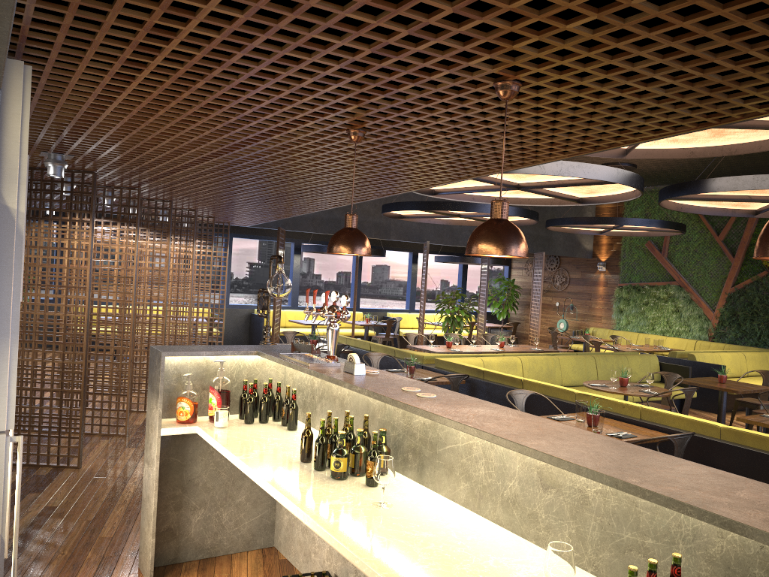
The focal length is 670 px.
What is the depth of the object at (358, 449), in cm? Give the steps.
Endpoints: (361, 429), (355, 476)
Physical size ≈ 23.2 cm
Apparent size = √((361 − 355)² + (476 − 429)²) = 47 px
Distance = focal length × physical size ÷ apparent size = 670 × 23.2 ÷ 47 = 330.7 cm
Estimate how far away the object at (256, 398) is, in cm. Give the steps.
Endpoints: (256, 378), (256, 417)
Physical size ≈ 25.6 cm
Apparent size = 417 − 378 = 39 px
Distance = focal length × physical size ÷ apparent size = 670 × 25.6 ÷ 39 = 439.8 cm
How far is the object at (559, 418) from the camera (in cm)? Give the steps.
Endpoints: (547, 418), (575, 418)
Physical size ≈ 24.5 cm
Apparent size = 575 − 547 = 28 px
Distance = focal length × physical size ÷ apparent size = 670 × 24.5 ÷ 28 = 586.2 cm
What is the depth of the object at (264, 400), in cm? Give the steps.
Endpoints: (265, 382), (264, 423)
Physical size ≈ 26.0 cm
Apparent size = √((265 − 264)² + (423 − 382)²) = 41 px
Distance = focal length × physical size ÷ apparent size = 670 × 26.0 ÷ 41 = 424.9 cm
